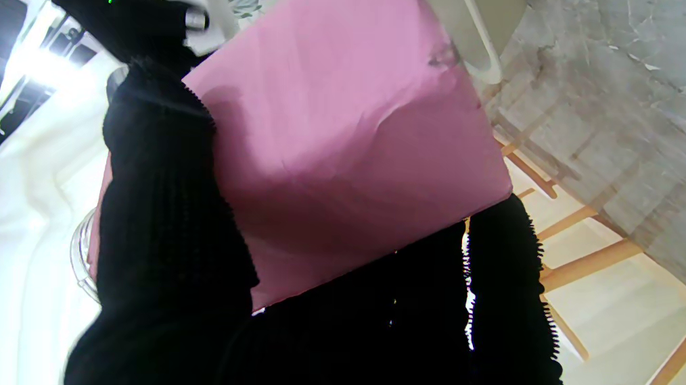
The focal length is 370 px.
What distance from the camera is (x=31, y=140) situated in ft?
3.381

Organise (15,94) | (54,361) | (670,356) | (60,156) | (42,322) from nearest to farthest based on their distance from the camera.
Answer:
(670,356)
(54,361)
(42,322)
(60,156)
(15,94)

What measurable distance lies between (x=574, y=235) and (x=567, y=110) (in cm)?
17.9

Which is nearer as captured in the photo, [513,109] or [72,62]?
[513,109]

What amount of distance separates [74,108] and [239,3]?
0.532 metres

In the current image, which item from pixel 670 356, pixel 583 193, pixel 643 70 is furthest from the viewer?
pixel 583 193

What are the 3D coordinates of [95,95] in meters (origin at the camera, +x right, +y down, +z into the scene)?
(-0.657, -0.257, 0.992)

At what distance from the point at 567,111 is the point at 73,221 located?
0.926m

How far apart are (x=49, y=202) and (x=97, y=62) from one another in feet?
1.461

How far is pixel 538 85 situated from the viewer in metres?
0.301

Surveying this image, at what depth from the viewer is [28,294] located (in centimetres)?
71.9

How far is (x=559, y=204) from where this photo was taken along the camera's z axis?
433 mm

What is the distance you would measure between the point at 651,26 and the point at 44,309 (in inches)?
35.48

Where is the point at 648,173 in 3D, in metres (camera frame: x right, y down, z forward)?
(0.213, -0.013, 0.255)

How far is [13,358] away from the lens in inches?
25.16

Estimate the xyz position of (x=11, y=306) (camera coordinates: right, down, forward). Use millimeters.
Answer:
(-666, 231, 725)

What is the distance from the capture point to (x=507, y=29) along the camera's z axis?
213 mm

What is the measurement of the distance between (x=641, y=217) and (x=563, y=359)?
0.147 metres

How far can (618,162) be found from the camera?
0.914 feet

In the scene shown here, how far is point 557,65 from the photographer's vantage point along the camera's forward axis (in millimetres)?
254

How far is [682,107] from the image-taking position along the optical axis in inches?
7.15

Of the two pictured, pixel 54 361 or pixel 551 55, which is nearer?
pixel 551 55

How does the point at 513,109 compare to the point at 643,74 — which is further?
the point at 513,109
